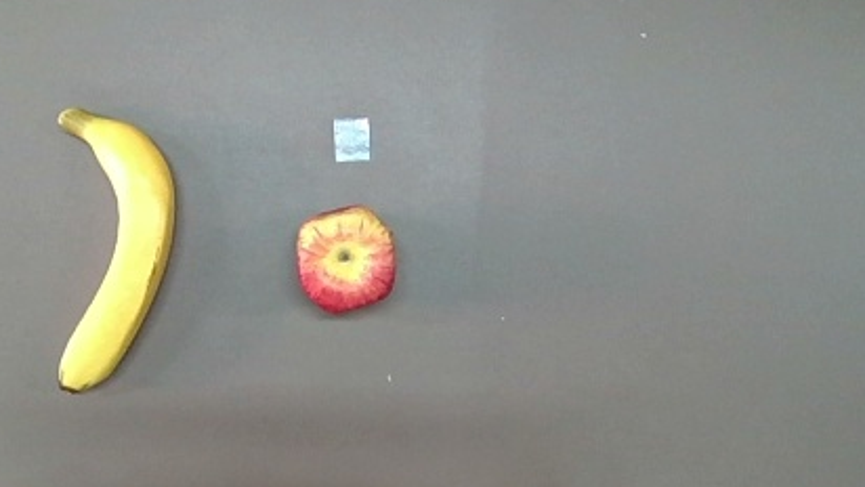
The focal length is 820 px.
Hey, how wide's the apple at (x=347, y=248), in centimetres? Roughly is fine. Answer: roughly 6 cm
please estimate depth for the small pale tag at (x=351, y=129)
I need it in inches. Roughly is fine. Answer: 22 in from the camera.
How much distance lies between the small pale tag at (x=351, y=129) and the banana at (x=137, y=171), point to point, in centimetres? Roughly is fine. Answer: approx 15 cm
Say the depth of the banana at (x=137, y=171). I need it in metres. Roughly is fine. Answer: I'd say 0.53 m.
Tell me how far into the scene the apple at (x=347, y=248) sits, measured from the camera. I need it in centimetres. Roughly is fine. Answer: The depth is 51 cm.
